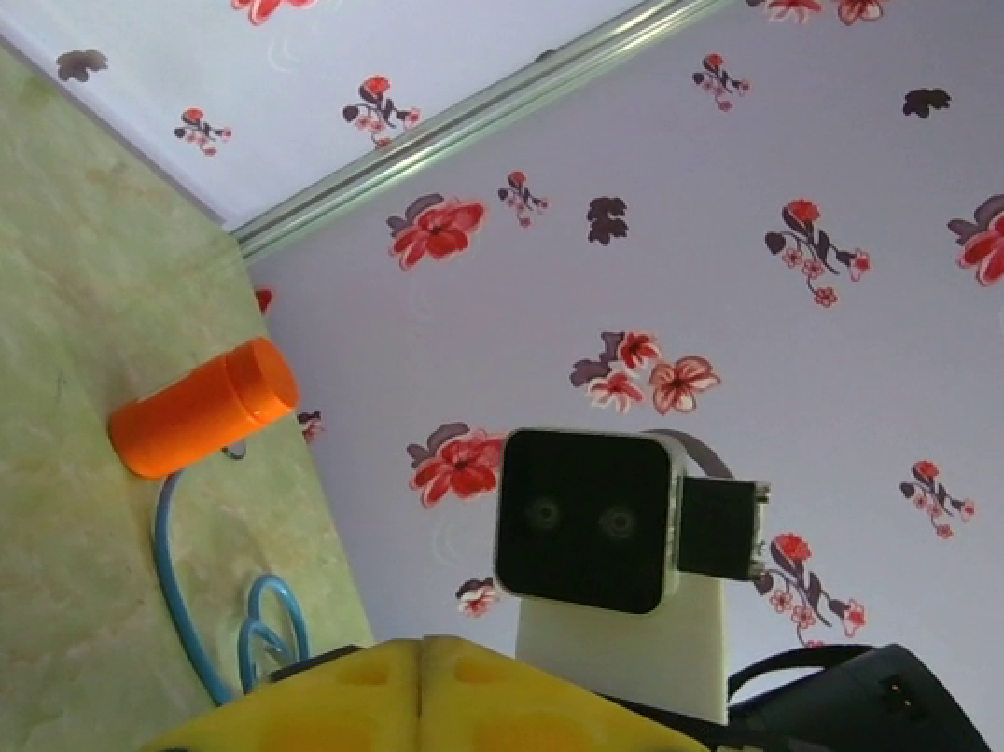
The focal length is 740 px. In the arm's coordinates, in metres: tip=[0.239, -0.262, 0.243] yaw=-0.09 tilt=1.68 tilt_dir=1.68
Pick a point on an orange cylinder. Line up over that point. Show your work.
Orange cylinder: pixel (243, 390)
Where the gripper would land: left of the picture
Offset right in the picture ≈ 0.003 m
Offset up in the picture ≈ 0.334 m
Picture right, in the arm's axes = (cos(yaw), sin(yaw)) = (cos(-0.09), sin(-0.09)) = (0.996, -0.090)
Picture up, in the arm's axes = (-sin(yaw), cos(yaw)) = (0.090, 0.996)
Move = offset right · picture right + offset up · picture up = 0.003 · (0.996, -0.090) + 0.334 · (0.090, 0.996) = (0.033, 0.332) m
New position = tip + move = (0.239, -0.262) + (0.033, 0.332) = (0.272, 0.070) m
Distance to move = √(0.033² + 0.332²) = 0.334 m
Lined up before moving (within 0.02 m)? 0.334 ≥ 0.02, so no
